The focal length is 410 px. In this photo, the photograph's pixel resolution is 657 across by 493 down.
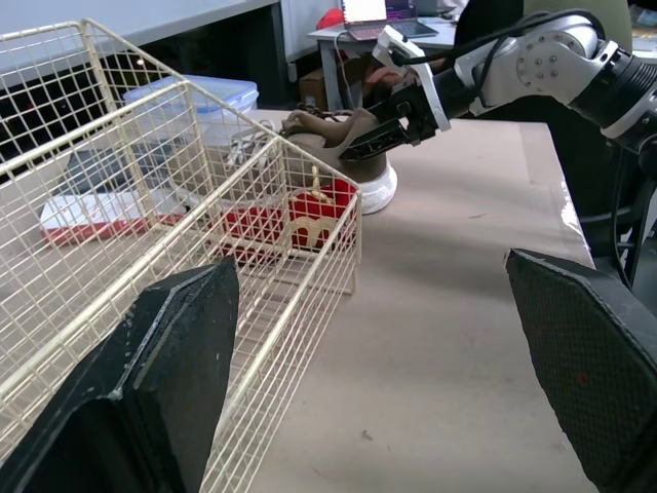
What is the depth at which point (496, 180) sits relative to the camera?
52.2 centimetres

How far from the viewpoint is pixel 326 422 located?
10.58 inches

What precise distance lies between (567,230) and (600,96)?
0.509 feet

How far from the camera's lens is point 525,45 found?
0.329 metres

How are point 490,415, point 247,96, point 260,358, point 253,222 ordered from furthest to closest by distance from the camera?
point 247,96, point 253,222, point 490,415, point 260,358

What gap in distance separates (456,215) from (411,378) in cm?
23.0

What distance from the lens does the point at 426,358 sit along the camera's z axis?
12.08 inches

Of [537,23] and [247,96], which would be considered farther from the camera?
[247,96]

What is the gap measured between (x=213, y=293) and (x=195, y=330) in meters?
0.011

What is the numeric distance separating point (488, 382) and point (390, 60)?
29.0cm

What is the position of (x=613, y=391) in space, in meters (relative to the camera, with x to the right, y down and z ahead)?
(0.044, 0.024, 0.063)

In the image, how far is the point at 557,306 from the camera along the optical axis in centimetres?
7.7

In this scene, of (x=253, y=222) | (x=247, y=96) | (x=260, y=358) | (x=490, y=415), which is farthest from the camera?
(x=247, y=96)

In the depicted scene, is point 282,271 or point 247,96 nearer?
point 282,271

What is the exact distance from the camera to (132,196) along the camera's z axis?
0.423m

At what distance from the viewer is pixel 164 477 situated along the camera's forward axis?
2.43 inches

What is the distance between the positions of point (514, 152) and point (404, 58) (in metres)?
0.295

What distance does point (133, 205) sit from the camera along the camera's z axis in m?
0.455

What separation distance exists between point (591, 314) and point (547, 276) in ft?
0.047

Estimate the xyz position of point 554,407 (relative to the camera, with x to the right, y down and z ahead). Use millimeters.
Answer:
(45, 34, 81)

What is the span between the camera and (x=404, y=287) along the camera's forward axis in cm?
37.1

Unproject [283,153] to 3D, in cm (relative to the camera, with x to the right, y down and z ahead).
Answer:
(-4.0, -7.0, 32.5)

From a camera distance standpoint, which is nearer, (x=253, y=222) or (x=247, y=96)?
(x=253, y=222)
